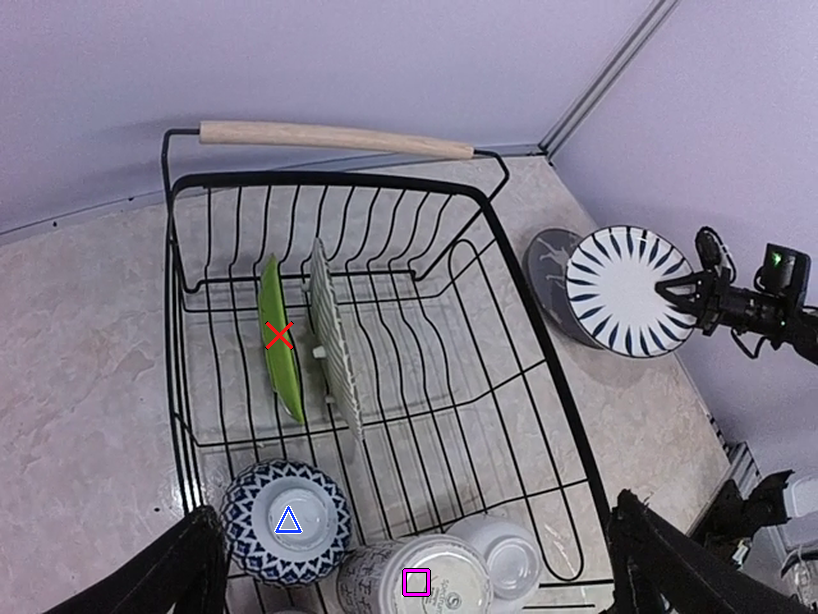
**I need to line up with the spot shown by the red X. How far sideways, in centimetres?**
left by 9.5

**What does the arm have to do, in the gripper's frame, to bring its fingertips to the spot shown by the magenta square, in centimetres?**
right by 0.3 / down by 18.7 / forward by 9.1

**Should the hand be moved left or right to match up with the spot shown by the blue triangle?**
left

